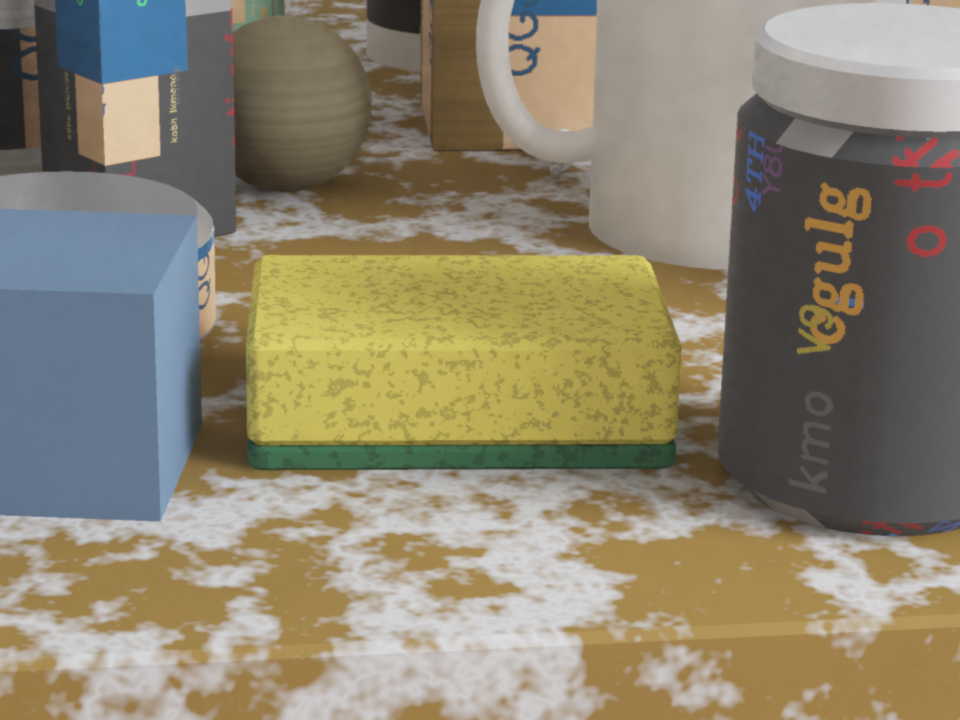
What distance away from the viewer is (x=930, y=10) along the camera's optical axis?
54.3cm

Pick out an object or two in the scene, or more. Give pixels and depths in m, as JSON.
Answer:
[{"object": "sponge", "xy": [460, 363], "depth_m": 0.549}]

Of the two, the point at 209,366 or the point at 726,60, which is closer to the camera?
the point at 209,366

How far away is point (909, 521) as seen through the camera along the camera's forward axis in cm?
52.1

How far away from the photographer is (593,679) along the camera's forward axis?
0.48m

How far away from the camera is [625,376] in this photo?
55.2 cm

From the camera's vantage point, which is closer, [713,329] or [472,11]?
[713,329]

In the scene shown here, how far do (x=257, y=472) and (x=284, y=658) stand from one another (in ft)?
0.29

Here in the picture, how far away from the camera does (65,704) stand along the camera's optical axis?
1.544 ft

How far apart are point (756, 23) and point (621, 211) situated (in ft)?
0.24

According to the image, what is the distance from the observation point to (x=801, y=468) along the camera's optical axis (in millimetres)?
524

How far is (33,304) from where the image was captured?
1.680 feet

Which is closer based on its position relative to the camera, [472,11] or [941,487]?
[941,487]

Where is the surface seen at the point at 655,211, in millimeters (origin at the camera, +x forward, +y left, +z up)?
(705, -53, 45)

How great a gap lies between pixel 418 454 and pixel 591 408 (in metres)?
0.04

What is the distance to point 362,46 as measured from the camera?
0.97 meters

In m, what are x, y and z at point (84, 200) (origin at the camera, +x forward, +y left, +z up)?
(0.638, 0.107, 0.043)

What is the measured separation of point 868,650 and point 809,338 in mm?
70
